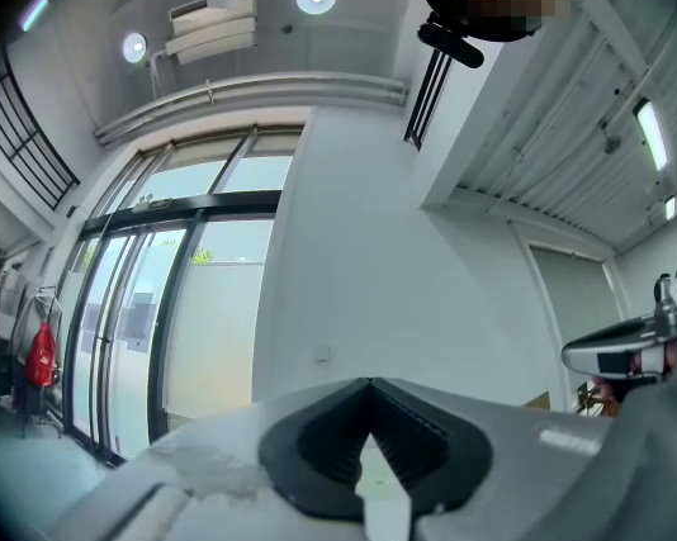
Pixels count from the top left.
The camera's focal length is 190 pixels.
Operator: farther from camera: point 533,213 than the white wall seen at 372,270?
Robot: yes
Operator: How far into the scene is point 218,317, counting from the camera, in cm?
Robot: about 135.2 cm
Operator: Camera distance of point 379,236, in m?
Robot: about 1.327 m
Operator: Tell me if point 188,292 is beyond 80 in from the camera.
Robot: no
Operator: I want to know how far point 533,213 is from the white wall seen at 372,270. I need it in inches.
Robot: about 81.7 in
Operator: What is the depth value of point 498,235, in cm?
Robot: about 141.5 cm
